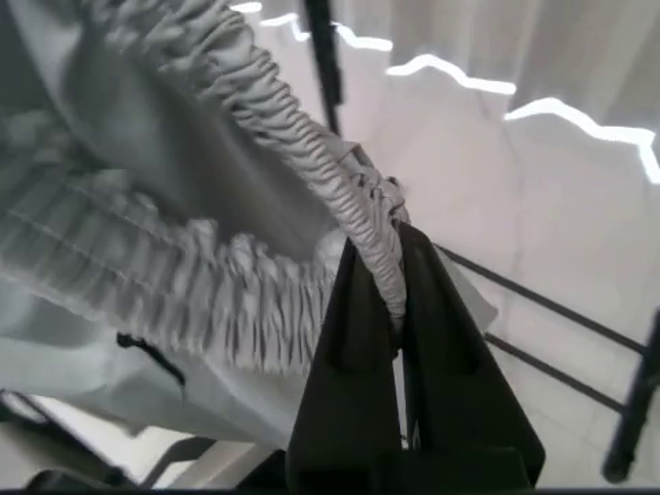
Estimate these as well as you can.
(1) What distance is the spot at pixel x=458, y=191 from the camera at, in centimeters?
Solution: 119.0 centimeters
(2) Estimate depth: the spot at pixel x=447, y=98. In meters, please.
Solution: 1.351 meters
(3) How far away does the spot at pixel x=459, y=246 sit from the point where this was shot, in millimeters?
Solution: 1111 millimeters
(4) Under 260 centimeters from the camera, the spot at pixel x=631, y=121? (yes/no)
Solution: Yes
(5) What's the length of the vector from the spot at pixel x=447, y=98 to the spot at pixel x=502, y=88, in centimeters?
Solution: 16.3 centimeters
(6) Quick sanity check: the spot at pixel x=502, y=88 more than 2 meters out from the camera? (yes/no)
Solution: No
